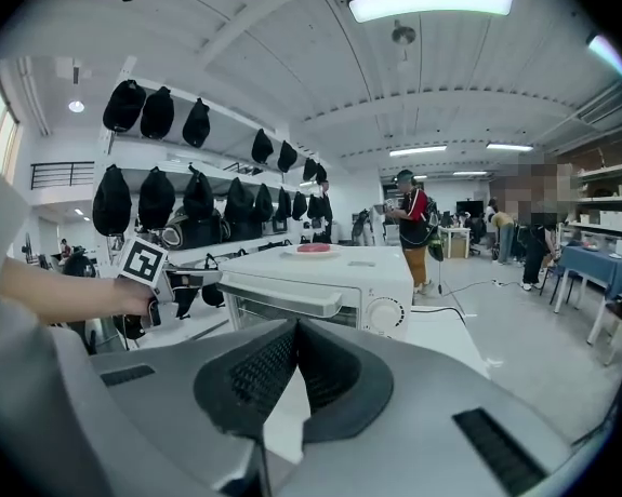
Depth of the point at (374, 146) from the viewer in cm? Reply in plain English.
Depth: 345 cm.
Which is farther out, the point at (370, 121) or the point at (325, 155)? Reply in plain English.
It would be the point at (325, 155).
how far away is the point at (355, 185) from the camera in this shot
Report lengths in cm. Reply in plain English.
About 486 cm.
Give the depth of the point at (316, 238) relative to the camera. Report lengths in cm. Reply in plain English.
Approximately 179 cm.
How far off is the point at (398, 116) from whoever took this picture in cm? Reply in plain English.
Depth: 218 cm.
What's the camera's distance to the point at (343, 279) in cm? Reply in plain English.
Its depth is about 25 cm.
